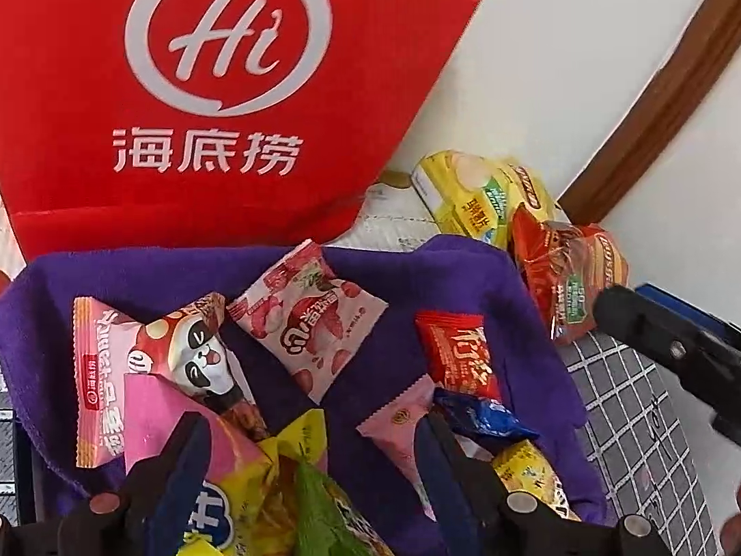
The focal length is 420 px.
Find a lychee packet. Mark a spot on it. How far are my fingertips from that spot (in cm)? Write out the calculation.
Where the fingertips would meet: at (311, 422), depth ≈ 13.1 cm
Lychee packet: at (306, 317), depth ≈ 23.5 cm
Ahead = object depth - fingertip depth = 23.5 - 13.1 = 10.4 cm
Right of the fingertips ≈ -0.2 cm
Down from the fingertips ≈ -3.2 cm
Distance = √(ahead² + right² + down²) = √(10.4² + (-0.2)² + (-3.2)²) = 10.9 cm
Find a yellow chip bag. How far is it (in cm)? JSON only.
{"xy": [484, 201], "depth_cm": 32.7}
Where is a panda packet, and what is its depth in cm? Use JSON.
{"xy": [184, 365], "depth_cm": 16.8}
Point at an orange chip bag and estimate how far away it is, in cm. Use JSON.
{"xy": [566, 276], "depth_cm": 30.5}
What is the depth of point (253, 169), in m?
0.212
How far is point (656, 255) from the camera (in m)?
0.466
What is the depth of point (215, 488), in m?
0.139
